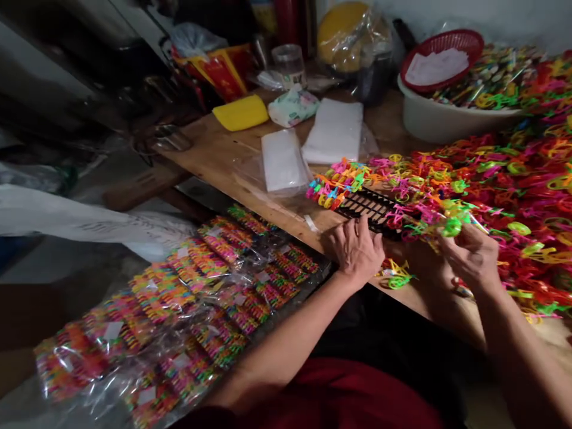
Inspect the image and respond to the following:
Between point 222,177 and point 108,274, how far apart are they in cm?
118.0

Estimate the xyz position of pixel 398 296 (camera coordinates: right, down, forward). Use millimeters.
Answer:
(195, 188, 300)

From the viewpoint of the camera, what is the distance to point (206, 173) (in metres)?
0.591

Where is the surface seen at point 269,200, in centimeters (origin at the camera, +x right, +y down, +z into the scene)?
(-3.8, -4.6, 48.7)

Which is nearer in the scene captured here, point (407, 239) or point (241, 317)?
point (407, 239)

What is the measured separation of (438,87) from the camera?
33.4 centimetres

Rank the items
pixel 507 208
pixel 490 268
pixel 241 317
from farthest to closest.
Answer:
pixel 241 317
pixel 507 208
pixel 490 268

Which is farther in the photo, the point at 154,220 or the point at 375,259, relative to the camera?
the point at 154,220

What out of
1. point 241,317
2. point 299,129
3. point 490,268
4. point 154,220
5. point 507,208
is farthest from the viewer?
point 241,317

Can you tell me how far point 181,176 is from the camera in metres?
0.719

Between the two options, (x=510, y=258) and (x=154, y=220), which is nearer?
(x=510, y=258)

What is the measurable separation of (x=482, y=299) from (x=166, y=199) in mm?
907

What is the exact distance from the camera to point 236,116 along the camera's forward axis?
1.991 ft

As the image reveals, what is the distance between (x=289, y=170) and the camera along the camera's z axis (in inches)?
19.61

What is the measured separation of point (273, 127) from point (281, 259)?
0.678 meters

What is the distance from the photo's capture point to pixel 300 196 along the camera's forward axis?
45.9 cm

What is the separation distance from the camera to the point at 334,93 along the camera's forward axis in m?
0.646

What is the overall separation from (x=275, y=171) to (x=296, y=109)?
26.5 centimetres

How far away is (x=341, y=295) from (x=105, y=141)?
229.4 cm

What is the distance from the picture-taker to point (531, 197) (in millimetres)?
272

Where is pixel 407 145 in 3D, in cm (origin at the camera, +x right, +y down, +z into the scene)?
(32.7, -25.0, 47.1)

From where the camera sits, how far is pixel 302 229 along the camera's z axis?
42.1cm

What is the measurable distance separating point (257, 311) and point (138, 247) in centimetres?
64.2
